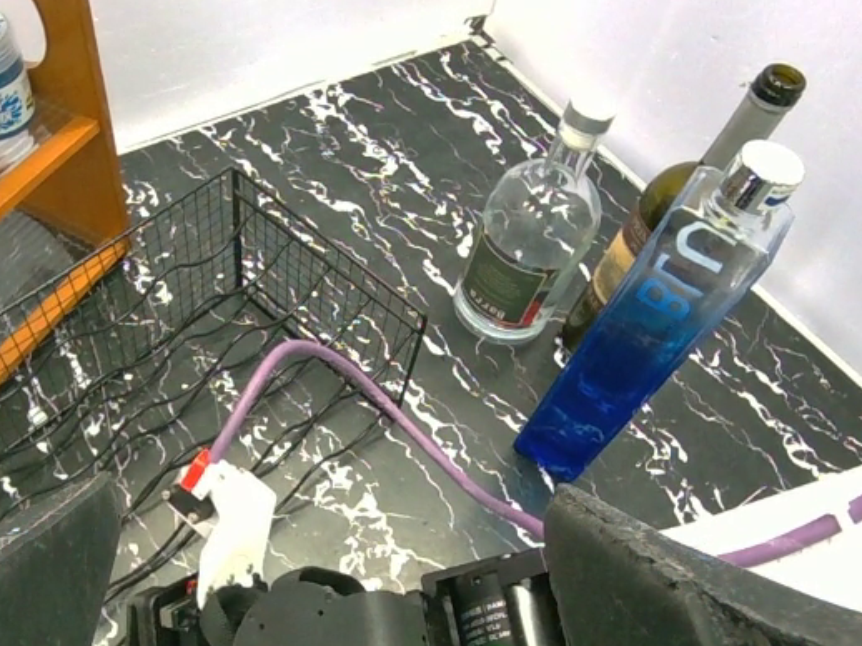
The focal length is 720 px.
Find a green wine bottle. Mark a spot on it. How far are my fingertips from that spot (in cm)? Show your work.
Where the fingertips would meet: pixel (326, 487), depth ~ 14.9 cm
Green wine bottle: pixel (774, 94), depth ~ 43.7 cm
Ahead = object depth - fingertip depth = 43.7 - 14.9 = 28.8 cm
Right of the fingertips ~ 27.0 cm
Down from the fingertips ~ -20.6 cm
Total distance = sqrt(ahead**2 + right**2 + down**2) = sqrt(28.8**2 + 27.0**2 + (-20.6)**2) = 44.5 cm
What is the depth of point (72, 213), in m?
0.662
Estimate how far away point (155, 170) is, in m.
0.747
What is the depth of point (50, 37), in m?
0.500
